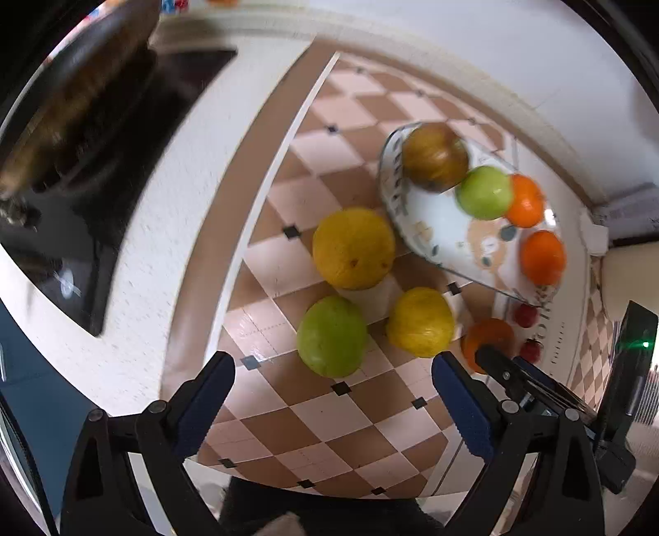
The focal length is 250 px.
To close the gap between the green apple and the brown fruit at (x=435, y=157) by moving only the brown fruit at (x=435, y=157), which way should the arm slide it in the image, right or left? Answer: left
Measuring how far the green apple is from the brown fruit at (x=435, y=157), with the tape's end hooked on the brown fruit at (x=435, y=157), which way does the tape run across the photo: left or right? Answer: left
